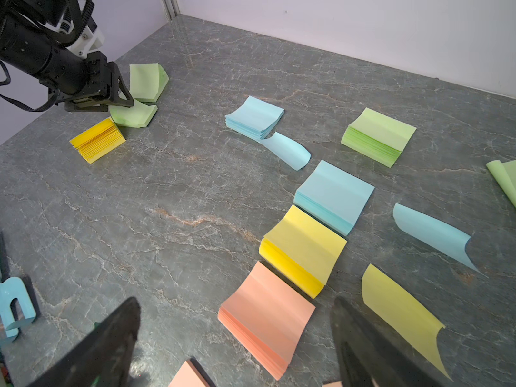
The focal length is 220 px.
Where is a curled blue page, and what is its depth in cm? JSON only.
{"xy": [436, 233], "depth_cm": 25.6}
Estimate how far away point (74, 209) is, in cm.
36.4
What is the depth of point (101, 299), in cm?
28.3
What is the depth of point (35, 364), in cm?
25.8
